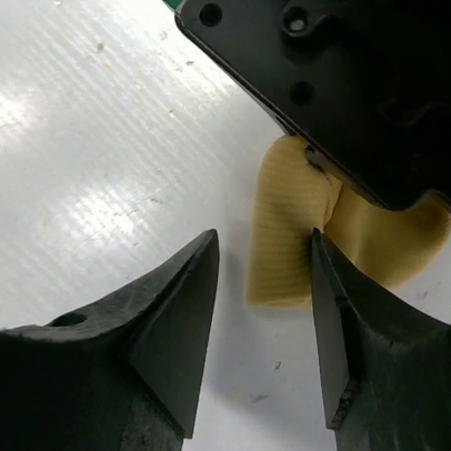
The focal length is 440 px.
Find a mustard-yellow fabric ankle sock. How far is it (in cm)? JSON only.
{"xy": [392, 246], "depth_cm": 16.3}
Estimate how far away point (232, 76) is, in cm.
7.7
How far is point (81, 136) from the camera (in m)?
0.164
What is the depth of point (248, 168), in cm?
17.0
